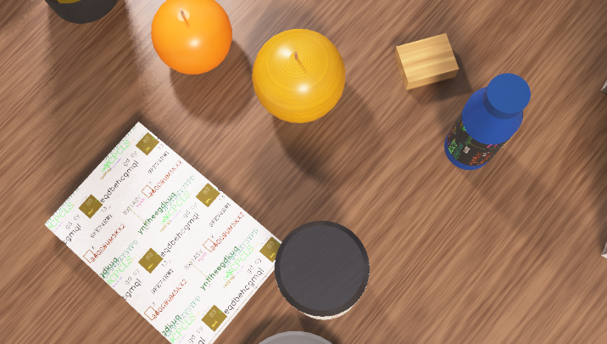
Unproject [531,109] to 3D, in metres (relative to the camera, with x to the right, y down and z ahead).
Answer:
(0.209, -0.057, 0.578)

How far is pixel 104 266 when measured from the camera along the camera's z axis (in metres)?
0.536

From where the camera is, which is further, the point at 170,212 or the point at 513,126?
the point at 170,212

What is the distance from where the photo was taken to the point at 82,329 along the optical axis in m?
0.546

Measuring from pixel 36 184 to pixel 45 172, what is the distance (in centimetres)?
1.3

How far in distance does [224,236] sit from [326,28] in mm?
226

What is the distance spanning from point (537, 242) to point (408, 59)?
19.7 centimetres

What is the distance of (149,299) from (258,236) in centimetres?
10.7

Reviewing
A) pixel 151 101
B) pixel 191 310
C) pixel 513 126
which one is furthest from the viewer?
pixel 151 101

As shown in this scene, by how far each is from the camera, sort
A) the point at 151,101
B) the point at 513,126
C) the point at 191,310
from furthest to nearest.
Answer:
the point at 151,101
the point at 191,310
the point at 513,126

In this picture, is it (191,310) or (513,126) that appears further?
(191,310)

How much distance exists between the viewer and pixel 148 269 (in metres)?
0.533

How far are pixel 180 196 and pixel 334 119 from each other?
15.8 centimetres

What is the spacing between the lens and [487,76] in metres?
0.588

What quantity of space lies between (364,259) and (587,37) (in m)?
0.332

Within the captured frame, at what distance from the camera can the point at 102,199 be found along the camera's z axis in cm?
55.1

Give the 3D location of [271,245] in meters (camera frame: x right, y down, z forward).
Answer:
(-0.027, 0.063, 0.534)

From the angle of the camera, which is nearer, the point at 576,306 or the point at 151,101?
the point at 576,306

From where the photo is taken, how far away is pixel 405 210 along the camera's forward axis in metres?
0.560

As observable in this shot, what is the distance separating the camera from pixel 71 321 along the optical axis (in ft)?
1.799

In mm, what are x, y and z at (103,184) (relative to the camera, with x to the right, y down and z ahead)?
(-180, 11, 554)

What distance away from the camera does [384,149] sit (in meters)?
0.575

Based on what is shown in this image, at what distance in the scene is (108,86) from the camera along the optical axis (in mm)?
602
